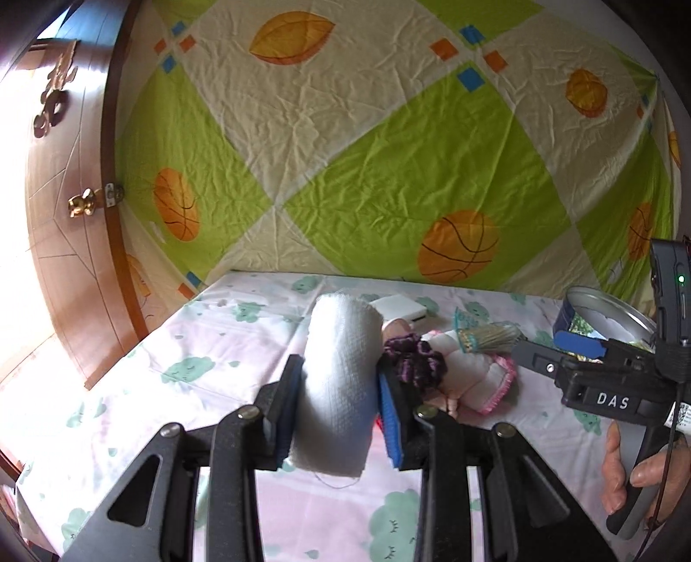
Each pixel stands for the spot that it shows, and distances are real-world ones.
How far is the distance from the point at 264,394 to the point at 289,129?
0.40m

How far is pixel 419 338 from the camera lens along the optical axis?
22.0 centimetres

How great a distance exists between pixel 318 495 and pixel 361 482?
34 mm

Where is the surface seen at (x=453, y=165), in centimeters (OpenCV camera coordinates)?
(17.7, -19.9, 34.2)

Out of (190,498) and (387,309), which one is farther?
(387,309)

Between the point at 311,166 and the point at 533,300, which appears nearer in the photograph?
the point at 311,166

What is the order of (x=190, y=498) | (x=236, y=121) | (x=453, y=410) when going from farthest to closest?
(x=236, y=121)
(x=453, y=410)
(x=190, y=498)

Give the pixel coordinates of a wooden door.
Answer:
[65,216]

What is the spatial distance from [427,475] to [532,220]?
47.5 cm

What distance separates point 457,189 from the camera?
359 millimetres

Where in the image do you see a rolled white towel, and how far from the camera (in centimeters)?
(341, 372), 9.7 centimeters

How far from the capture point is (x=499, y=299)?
429 millimetres

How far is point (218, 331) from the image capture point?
33.1 cm

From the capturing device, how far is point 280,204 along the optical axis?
0.42 m

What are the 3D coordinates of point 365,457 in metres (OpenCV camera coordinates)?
(0.011, 0.066, 0.093)

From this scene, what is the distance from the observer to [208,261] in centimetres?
52.2

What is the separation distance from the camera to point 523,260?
412mm

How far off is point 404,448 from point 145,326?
28.72 inches

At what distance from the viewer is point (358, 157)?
14.29 inches
